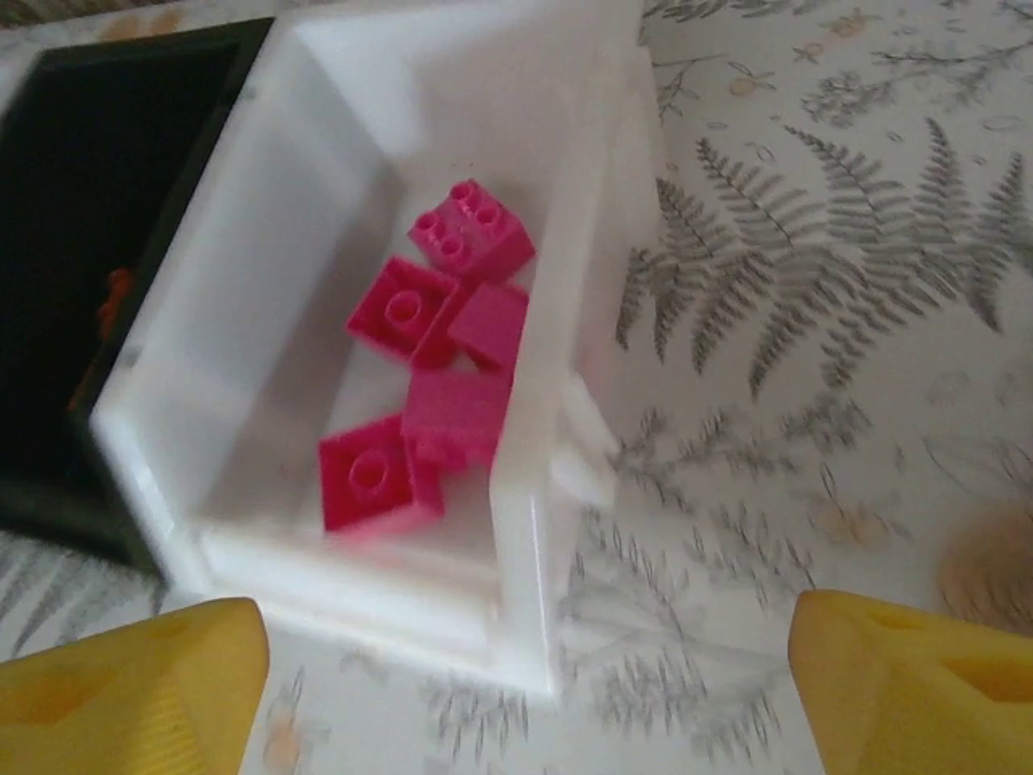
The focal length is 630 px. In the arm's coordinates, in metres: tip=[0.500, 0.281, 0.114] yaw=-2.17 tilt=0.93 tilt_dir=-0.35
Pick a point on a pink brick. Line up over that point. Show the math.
Pink brick: pixel (378, 491)
Where the gripper would land: (634, 655)
Gap right in the picture ≈ -0.066 m
Gap up in the picture ≈ 0.046 m
Picture right, in the arm's axes = (cos(yaw), sin(yaw)) = (cos(-2.17), sin(-2.17)) = (-0.564, -0.826)
Picture up, in the arm's axes = (-sin(yaw), cos(yaw)) = (0.826, -0.564)
Move = gap right · picture right + gap up · picture up = -0.066 · (-0.564, -0.826) + 0.046 · (0.826, -0.564) = (0.075, 0.029) m
Target = tip + move = (0.500, 0.281) + (0.075, 0.029) = (0.575, 0.310) m
Length of the move = √(0.075² + 0.029²) = 0.080 m
Lined up to begin with (within 0.02 m)? 0.080 ≥ 0.02, so no
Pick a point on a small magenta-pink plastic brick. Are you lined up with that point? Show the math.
Small magenta-pink plastic brick: pixel (454, 415)
Where the gripper would land: (634, 655)
Gap right in the picture ≈ -0.039 m
Gap up in the picture ≈ 0.063 m
Picture right, in the arm's axes = (cos(yaw), sin(yaw)) = (cos(-2.17), sin(-2.17)) = (-0.564, -0.826)
Picture up, in the arm's axes = (-sin(yaw), cos(yaw)) = (0.826, -0.564)
Move = gap right · picture right + gap up · picture up = -0.039 · (-0.564, -0.826) + 0.063 · (0.826, -0.564) = (0.074, -0.003) m
Target = tip + move = (0.500, 0.281) + (0.074, -0.003) = (0.574, 0.278) m
Length of the move = √(0.074² + (-0.003)²) = 0.074 m
Lined up (within 0.02 m)? 0.074 ≥ 0.02, so no
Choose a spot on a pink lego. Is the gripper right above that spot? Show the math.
Pink lego: pixel (472, 238)
Where the gripper would land: (634, 655)
Gap right in the picture ≈ -0.038 m
Gap up in the picture ≈ 0.132 m
Picture right, in the arm's axes = (cos(yaw), sin(yaw)) = (cos(-2.17), sin(-2.17)) = (-0.564, -0.826)
Picture up, in the arm's axes = (-sin(yaw), cos(yaw)) = (0.826, -0.564)
Move = gap right · picture right + gap up · picture up = -0.038 · (-0.564, -0.826) + 0.132 · (0.826, -0.564) = (0.130, -0.043) m
Target = tip + move = (0.500, 0.281) + (0.130, -0.043) = (0.630, 0.238) m
Length of the move = √(0.130² + (-0.043)²) = 0.137 m
Lined up (within 0.02 m)? 0.137 ≥ 0.02, so no
